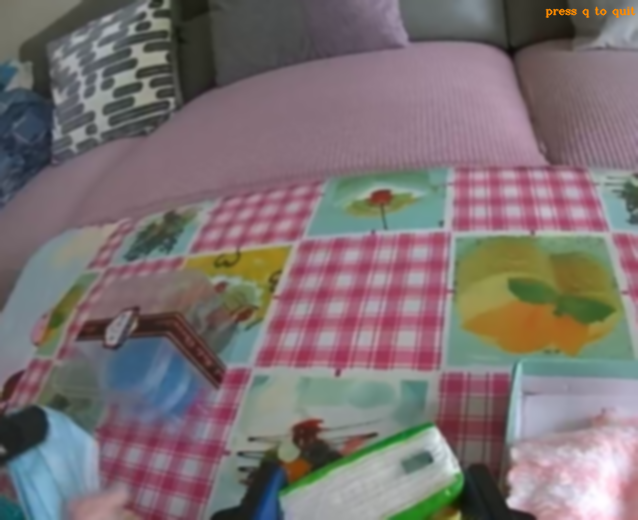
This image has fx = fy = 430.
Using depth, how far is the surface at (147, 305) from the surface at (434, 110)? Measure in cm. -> 40.7 cm
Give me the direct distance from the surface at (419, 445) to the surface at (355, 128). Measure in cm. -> 46.3 cm
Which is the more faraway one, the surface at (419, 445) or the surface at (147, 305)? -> The surface at (147, 305)
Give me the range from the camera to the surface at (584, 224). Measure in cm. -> 28.3 cm
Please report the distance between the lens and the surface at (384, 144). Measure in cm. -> 46.5 cm
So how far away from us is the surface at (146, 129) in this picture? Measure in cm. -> 98.0 cm
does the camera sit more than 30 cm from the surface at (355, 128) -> Yes
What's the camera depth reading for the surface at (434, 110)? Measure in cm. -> 50.6 cm
